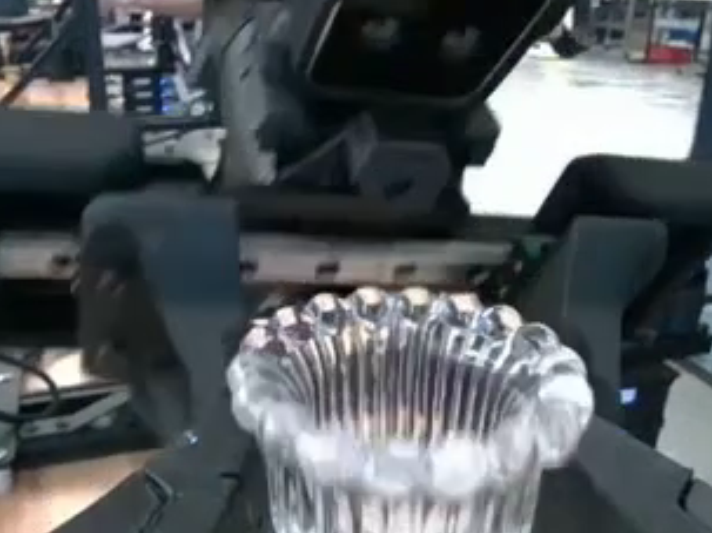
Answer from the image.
Checking the surface at (661, 3) against the surface at (393, 231), the one with less depth is the surface at (393, 231).
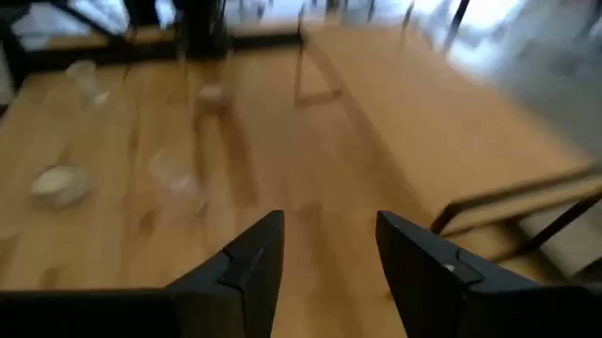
Checking the surface at (412, 238) against the surface at (586, 134), the one with less depth is the surface at (412, 238).
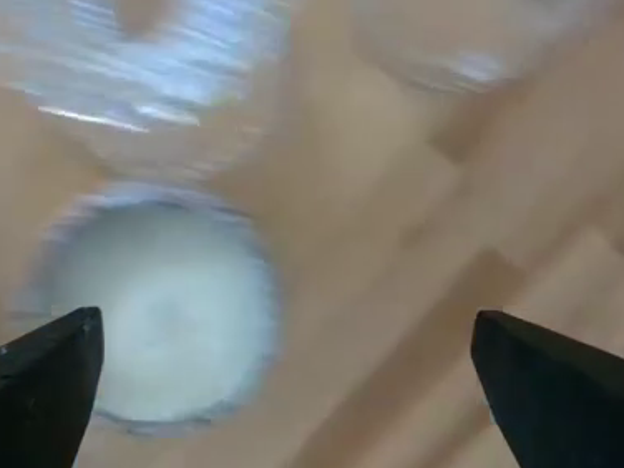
Checking the surface at (241, 163) against the surface at (47, 372), the one with less depth is the surface at (47, 372).
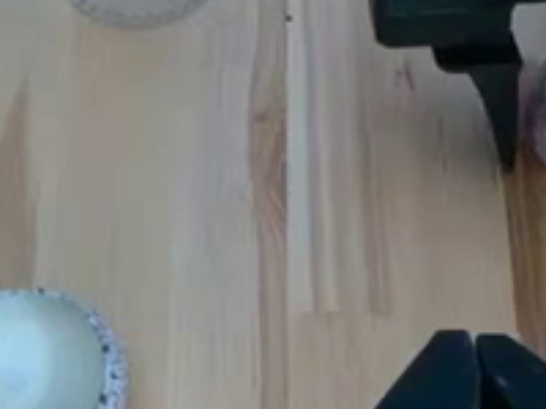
Checking the surface at (176, 244) against the surface at (416, 407), the one with less depth is the surface at (416, 407).
